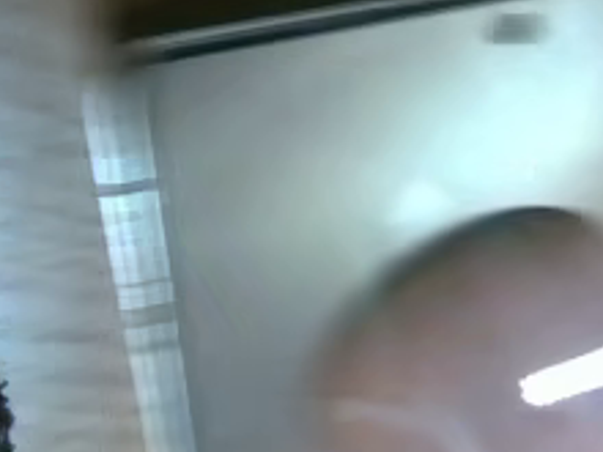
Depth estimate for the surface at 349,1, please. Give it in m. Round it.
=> Approximately 0.08m.
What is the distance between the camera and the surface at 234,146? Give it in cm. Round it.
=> Approximately 9cm.
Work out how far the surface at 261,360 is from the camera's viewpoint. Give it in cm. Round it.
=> Approximately 11cm.
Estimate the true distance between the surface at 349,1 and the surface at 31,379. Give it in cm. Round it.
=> Approximately 5cm.
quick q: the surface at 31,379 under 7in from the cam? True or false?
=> True.
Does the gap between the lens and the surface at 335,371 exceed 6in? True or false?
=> False.
